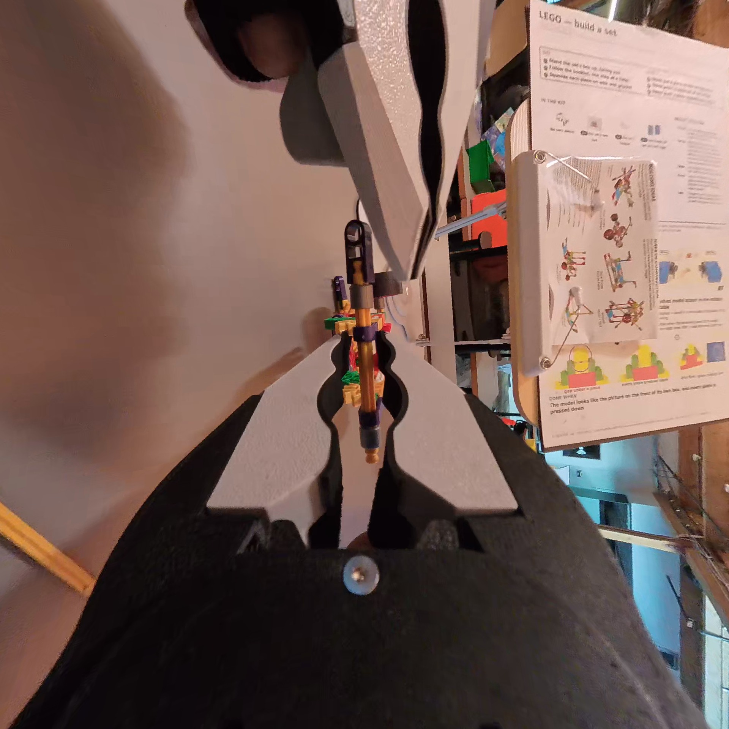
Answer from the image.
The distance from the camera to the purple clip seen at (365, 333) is 12.4 cm.
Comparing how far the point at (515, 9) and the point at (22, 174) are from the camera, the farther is the point at (515, 9).
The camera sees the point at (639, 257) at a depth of 32.0 cm.
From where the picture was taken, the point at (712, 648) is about 438.3 cm away.
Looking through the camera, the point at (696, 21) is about 436.0 cm away.
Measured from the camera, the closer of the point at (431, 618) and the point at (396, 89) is the point at (431, 618).
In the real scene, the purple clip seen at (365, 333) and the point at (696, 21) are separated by 800.9 cm, point to point.
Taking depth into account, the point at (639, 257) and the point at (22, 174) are 47.1 cm apart.
